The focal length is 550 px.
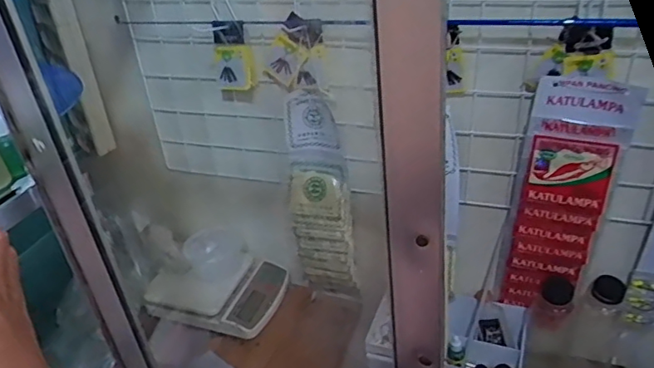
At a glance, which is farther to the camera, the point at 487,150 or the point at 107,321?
the point at 487,150

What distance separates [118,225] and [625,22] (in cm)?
74.8

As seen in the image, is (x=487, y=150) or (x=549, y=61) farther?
(x=487, y=150)

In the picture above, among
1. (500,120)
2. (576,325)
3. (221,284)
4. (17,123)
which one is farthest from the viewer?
(221,284)

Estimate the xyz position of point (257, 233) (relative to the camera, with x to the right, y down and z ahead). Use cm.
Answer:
(-12.1, 8.6, 94.4)

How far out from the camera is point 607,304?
75.3 centimetres

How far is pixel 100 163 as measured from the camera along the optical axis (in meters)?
0.911

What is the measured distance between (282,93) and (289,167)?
0.127 metres

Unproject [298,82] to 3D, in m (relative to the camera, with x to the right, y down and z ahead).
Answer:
(-0.039, -0.140, 0.754)

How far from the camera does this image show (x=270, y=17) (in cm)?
72.2

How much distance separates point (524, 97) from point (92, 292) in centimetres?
53.5

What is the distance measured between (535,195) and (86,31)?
0.691m

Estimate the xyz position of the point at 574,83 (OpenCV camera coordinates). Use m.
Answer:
(0.286, -0.116, 0.633)

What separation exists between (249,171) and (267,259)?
0.178 meters

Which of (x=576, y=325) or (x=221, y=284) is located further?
(x=221, y=284)

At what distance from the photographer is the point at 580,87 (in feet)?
2.076

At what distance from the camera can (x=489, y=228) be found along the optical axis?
797 mm

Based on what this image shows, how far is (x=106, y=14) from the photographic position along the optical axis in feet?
2.621

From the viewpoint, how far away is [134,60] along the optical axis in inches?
32.72

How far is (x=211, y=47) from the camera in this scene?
771 mm

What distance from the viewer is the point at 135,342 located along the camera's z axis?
0.473 meters

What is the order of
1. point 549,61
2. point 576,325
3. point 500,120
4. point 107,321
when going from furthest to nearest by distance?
point 576,325
point 500,120
point 549,61
point 107,321

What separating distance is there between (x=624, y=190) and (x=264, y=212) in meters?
0.533
